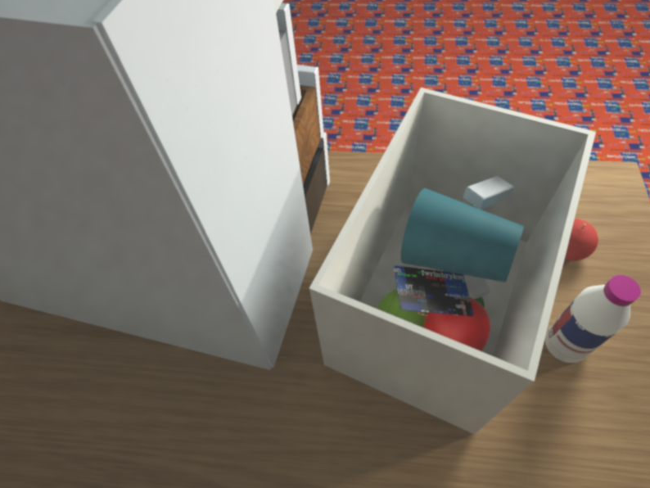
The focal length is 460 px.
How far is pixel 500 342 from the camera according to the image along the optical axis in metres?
0.566

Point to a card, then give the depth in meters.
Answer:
[432, 291], 0.494 meters

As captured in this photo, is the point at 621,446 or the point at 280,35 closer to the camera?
the point at 280,35

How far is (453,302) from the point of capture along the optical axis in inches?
19.40

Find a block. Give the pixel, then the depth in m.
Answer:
(488, 192), 0.510 m

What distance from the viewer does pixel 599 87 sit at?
2.068 metres

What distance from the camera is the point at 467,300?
500 mm

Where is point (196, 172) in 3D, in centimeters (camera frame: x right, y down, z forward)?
(-8.6, -4.8, 30.5)

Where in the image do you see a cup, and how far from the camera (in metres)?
(458, 238), 0.477 metres

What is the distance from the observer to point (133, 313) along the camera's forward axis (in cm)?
55.0

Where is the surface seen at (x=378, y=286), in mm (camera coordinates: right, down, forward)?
(77, 61, 656)

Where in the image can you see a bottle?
(592, 318)

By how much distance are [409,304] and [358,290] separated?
0.140 m

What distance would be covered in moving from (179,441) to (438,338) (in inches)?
14.34

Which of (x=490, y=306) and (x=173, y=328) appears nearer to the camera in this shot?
(x=173, y=328)

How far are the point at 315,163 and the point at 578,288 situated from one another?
411mm

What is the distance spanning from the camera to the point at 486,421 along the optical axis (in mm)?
487

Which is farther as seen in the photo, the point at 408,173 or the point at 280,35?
the point at 408,173

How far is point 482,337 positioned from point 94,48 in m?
0.437

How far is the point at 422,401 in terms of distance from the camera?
21.02 inches

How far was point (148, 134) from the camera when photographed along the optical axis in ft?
0.823
